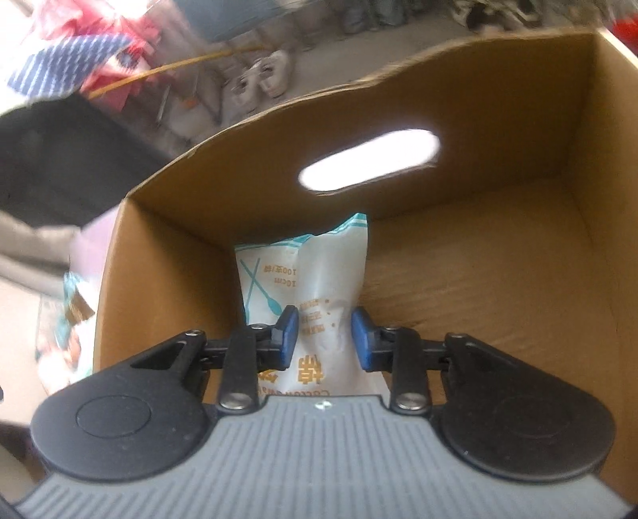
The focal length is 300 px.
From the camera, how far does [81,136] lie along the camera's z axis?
52.7cm

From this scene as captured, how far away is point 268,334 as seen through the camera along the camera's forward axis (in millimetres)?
101

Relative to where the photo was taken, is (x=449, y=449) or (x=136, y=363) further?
(x=136, y=363)

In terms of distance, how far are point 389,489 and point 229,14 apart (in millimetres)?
1226

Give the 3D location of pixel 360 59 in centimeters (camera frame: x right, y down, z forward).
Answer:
(13.9, -76.3, 98.0)

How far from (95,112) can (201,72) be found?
706 millimetres

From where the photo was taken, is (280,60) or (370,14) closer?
(370,14)

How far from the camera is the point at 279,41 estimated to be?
98.6 centimetres

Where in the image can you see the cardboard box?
(499, 280)

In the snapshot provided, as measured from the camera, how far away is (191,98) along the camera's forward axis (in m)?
1.193

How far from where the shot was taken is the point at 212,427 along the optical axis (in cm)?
5.1

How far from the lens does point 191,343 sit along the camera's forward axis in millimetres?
82

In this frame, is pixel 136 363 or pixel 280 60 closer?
pixel 136 363

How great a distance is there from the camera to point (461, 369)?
0.071m

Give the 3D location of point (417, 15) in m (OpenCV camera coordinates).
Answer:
(0.346, -0.898, 0.808)

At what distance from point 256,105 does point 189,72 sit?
461 mm

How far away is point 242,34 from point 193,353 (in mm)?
1218

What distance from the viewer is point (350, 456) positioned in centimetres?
4.6
